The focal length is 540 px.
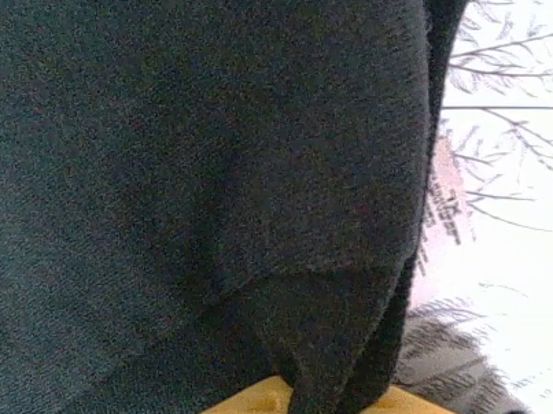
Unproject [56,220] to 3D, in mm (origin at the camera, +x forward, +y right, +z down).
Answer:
(122, -49, 3)

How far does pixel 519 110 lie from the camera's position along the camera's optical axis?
0.116 m

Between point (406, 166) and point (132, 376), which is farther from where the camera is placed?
point (132, 376)

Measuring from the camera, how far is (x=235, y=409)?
0.079 meters

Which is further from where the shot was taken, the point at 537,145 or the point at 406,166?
the point at 537,145

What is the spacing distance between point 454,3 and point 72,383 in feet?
0.397

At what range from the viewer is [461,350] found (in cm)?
12.6

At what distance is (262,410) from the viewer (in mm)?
80

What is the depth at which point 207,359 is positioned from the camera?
0.401ft

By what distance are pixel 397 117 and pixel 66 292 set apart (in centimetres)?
8.4

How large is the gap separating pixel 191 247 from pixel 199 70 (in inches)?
1.53

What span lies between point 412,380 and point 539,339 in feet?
0.105

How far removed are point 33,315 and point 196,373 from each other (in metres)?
0.040

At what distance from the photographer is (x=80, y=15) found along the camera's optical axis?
0.387ft

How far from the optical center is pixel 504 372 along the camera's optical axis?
12.6 cm

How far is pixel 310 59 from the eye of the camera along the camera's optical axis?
0.099m

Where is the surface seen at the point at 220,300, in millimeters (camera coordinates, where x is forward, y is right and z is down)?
(121, -12, 21)

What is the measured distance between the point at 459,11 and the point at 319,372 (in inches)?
3.18

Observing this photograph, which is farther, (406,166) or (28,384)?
(28,384)

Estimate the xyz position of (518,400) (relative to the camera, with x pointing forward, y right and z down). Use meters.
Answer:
(0.127, 0.059, 0.047)

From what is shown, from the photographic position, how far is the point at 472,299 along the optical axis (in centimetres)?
12.4
